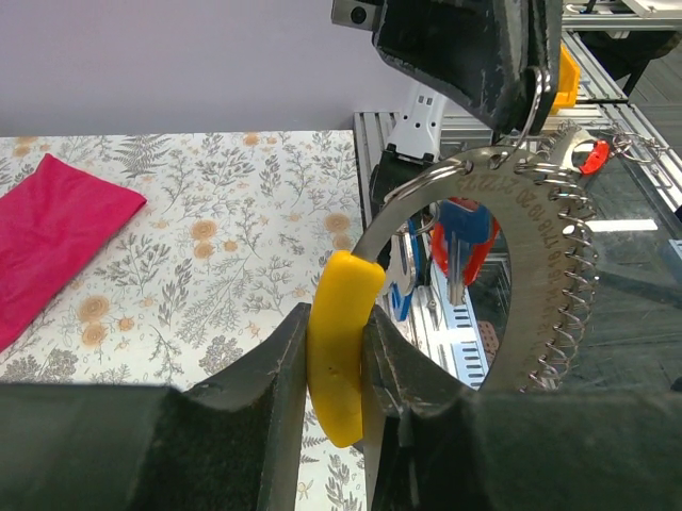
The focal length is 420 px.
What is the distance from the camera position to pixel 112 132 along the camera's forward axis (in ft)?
2.677

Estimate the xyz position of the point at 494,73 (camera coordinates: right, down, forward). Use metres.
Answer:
(0.037, -0.046, 0.100)

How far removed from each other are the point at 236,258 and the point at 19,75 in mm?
539

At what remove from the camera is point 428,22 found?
0.140 meters

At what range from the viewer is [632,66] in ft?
4.478

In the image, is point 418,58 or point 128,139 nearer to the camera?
point 418,58

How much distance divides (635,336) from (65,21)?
96.5cm

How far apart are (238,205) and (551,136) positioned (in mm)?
598

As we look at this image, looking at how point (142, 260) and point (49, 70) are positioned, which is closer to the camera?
point (142, 260)

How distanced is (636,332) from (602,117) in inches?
20.08

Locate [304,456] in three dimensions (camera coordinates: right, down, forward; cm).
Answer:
(-4.2, 20.7, 43.7)

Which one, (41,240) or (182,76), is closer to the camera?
(41,240)

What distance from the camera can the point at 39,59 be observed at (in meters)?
0.700

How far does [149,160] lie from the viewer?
0.723 m

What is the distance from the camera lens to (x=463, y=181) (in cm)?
10.5

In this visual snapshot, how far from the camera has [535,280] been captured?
5.10 inches

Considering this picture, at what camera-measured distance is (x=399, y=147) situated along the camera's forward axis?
502mm
